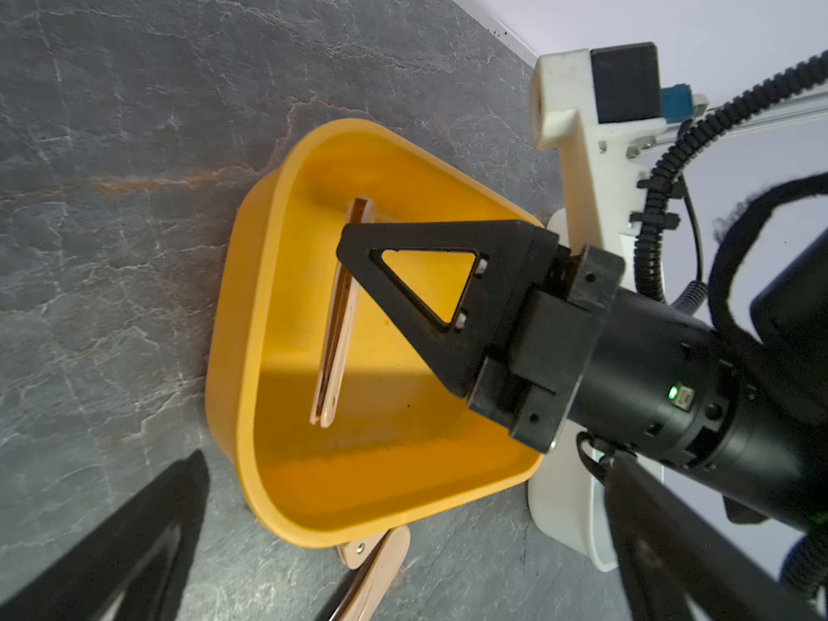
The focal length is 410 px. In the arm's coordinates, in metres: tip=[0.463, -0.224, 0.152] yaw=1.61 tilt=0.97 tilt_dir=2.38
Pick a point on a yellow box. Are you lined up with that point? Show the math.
Yellow box: at (410, 455)
Going straight down, the gripper lands at: (227, 419)
Gap right in the picture ≈ 0.126 m
Gap up in the picture ≈ -0.044 m
Picture right, in the arm's axes = (cos(yaw), sin(yaw)) = (cos(1.61), sin(1.61)) = (-0.039, 0.999)
Picture up, in the arm's axes = (-sin(yaw), cos(yaw)) = (-0.999, -0.039)
Move = gap right · picture right + gap up · picture up = 0.126 · (-0.039, 0.999) + (-0.044) · (-0.999, -0.039) = (0.039, 0.128) m
Target = tip + move = (0.463, -0.224) + (0.039, 0.128) = (0.502, -0.096) m
Length of the move = √(0.039² + 0.128²) = 0.134 m
Lined up (within 0.02 m)? 0.134 ≥ 0.02, so no
